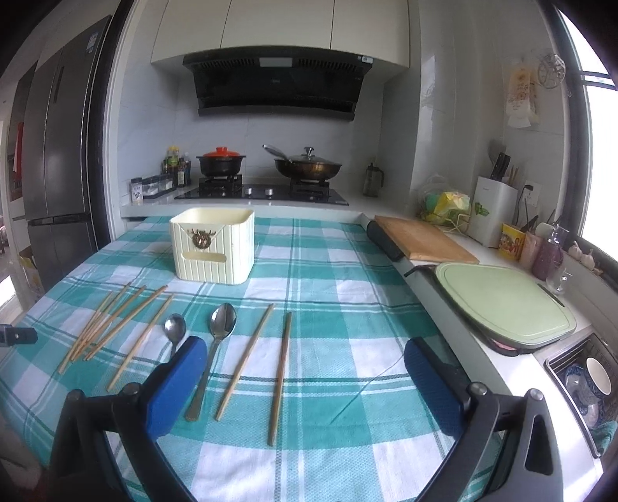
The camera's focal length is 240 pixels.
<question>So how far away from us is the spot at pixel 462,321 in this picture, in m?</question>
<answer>approximately 0.294 meters</answer>
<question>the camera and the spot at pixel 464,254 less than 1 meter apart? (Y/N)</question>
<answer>Y</answer>
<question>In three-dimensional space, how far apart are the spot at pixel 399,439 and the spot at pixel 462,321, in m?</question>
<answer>approximately 0.198 meters</answer>
